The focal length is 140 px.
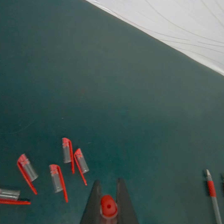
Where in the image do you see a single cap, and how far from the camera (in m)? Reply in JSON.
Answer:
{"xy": [108, 207], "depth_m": 0.076}

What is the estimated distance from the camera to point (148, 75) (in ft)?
1.272

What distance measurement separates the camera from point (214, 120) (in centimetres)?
44.4

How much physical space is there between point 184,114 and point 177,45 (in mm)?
277

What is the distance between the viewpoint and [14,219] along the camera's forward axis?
0.524 ft

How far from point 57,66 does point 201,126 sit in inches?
15.69

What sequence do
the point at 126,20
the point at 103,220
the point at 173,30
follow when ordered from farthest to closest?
the point at 173,30, the point at 126,20, the point at 103,220

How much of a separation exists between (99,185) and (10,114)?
0.548ft

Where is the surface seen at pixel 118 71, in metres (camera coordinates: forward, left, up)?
(0.339, -0.014, 0.093)

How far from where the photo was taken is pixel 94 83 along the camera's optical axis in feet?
0.957

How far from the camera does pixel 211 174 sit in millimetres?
340

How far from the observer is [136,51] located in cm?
40.5

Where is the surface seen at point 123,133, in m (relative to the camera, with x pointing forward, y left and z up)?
(0.276, -0.022, -0.038)

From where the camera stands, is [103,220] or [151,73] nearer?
[103,220]

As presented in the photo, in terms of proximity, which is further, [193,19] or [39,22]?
[193,19]

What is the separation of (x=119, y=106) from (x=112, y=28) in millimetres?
233

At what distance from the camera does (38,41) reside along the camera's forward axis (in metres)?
0.269

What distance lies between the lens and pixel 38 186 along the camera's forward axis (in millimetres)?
182
